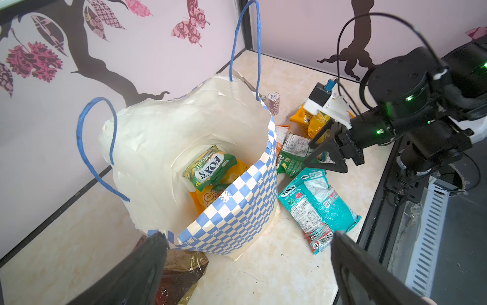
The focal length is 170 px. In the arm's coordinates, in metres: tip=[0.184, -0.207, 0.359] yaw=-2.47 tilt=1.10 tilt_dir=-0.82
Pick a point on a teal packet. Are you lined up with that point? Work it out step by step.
Teal packet: pixel (318, 209)
Where the gripper would land, going straight down: (271, 269)
Offset right in the picture ≈ 0.122 m
Offset up in the picture ≈ 0.106 m
Picture right, in the arm's axes = (cos(yaw), sin(yaw)) = (cos(-2.47), sin(-2.47)) = (-0.783, -0.622)
Picture up, in the arm's axes = (-sin(yaw), cos(yaw)) = (0.622, -0.783)
Move = offset right × picture right + offset up × picture up = 0.122 × (-0.783, -0.622) + 0.106 × (0.622, -0.783) = (-0.030, -0.159) m
Target = tip + move = (0.184, -0.207) + (-0.030, -0.159) = (0.154, -0.366) m
Length of the move = √((-0.030)² + (-0.159)²) = 0.162 m
Lined up (within 0.02 m)? 0.162 ≥ 0.02, so no
